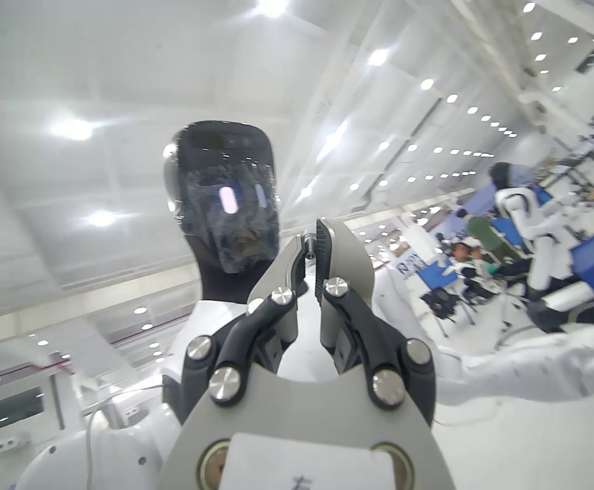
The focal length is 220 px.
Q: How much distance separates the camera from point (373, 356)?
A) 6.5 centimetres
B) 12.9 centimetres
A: A) 6.5 centimetres
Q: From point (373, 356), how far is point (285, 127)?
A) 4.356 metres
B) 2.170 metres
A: A) 4.356 metres
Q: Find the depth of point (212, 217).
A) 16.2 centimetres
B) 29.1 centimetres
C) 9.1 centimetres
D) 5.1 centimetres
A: B) 29.1 centimetres
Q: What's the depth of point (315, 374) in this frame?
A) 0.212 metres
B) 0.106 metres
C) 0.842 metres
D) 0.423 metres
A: A) 0.212 metres
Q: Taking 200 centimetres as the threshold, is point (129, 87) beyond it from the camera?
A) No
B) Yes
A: B) Yes
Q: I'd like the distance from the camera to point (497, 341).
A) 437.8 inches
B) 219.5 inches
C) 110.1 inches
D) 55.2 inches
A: C) 110.1 inches
